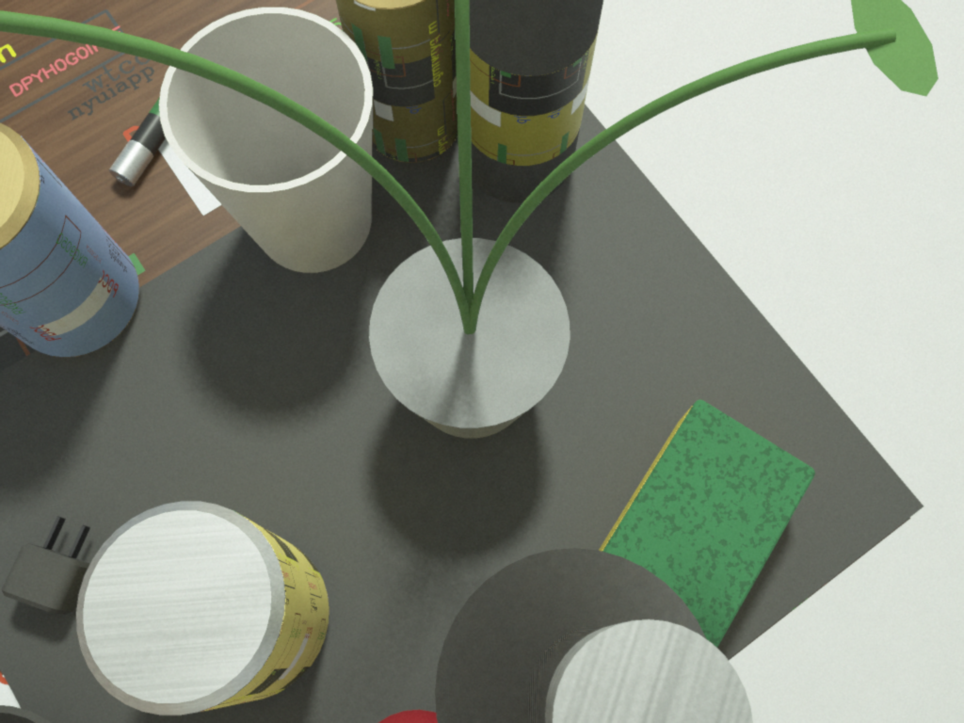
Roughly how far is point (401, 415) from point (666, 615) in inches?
9.76

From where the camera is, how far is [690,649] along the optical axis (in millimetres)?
143

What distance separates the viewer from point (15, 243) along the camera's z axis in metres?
0.367

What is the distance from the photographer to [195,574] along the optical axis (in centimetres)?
33.3

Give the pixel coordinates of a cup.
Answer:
(273, 142)

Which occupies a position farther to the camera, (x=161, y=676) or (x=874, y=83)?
(x=874, y=83)

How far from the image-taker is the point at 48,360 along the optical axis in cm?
47.2

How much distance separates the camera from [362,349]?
1.555ft

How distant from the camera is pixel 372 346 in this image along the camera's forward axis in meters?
0.394

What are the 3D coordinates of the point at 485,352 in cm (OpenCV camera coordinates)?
(0.1, -0.4, 39.3)

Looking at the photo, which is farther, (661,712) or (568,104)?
(568,104)

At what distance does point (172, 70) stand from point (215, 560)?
203mm

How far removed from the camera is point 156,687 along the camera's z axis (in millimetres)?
322

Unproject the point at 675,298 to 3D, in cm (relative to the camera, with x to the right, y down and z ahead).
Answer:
(9.9, -3.2, 48.2)

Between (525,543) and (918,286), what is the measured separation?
0.980 m

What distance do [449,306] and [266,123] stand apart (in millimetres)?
143

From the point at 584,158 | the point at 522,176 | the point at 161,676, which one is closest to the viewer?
the point at 584,158

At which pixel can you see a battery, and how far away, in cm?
(139,149), 49.5 cm

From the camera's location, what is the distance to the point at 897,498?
45.2 centimetres
